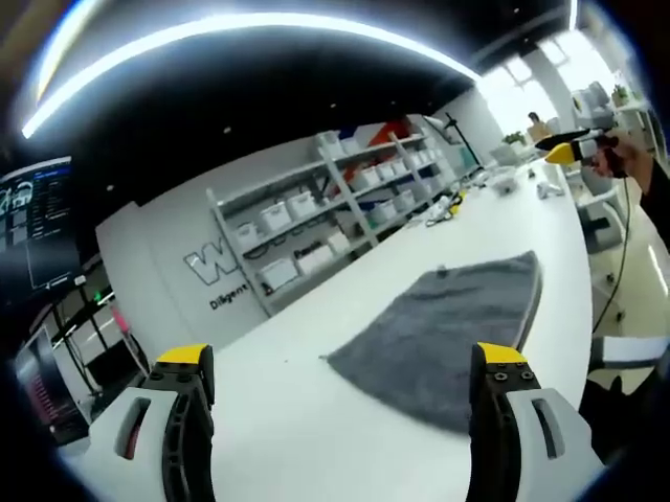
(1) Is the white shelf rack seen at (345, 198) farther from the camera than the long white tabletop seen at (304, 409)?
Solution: yep
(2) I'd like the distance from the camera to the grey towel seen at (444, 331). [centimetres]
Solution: That's 32.2 centimetres.
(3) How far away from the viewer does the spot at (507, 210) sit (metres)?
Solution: Estimated at 0.643 metres.
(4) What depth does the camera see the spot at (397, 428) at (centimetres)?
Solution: Its depth is about 19.4 centimetres.
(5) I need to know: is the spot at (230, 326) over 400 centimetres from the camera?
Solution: nope
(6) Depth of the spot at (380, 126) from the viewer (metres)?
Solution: Roughly 4.451 metres.
